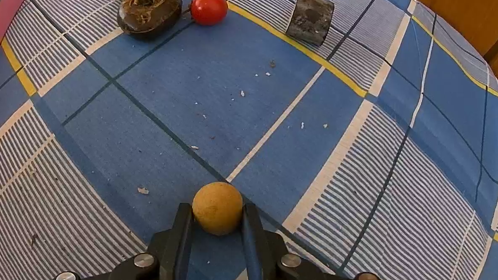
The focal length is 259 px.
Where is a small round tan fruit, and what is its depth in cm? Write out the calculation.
Pixel: (216, 208)
Edges: (193, 215), (243, 202)
Apparent size = √((243 - 193)² + (215 - 202)²) = 52 px
True size ≈ 2.3 cm
Depth = focal length × true size / apparent size = 259 × 2.3 / 52 = 11.5 cm
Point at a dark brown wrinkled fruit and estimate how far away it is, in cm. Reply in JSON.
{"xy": [149, 14], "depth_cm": 15.2}
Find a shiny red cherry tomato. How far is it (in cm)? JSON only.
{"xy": [208, 7], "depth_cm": 16.2}
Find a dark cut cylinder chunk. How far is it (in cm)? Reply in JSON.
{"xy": [310, 18], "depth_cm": 15.0}
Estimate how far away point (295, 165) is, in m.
0.14
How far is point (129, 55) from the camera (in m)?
0.16
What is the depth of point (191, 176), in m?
0.13
